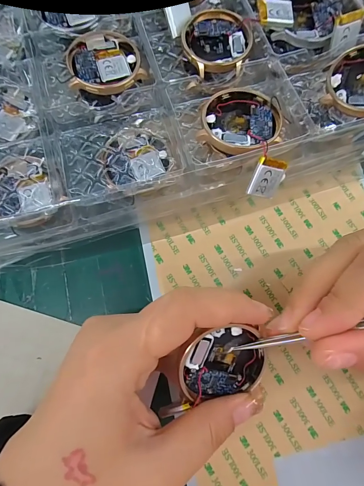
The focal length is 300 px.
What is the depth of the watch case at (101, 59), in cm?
18.7
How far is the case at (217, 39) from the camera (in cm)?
19.2
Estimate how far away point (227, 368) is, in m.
0.136
